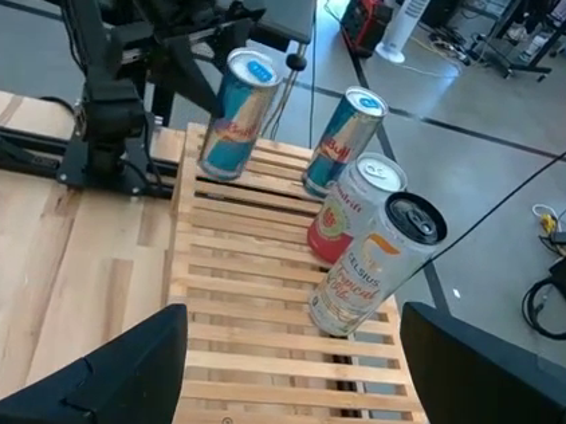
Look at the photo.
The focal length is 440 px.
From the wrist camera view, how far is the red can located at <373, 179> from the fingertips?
33.6 cm

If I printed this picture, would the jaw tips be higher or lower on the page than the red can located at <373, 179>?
lower

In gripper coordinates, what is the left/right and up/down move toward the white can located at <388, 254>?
right by 9.2 cm; down by 7.2 cm

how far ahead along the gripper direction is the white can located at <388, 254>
22.1 cm

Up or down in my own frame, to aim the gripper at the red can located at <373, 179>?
down

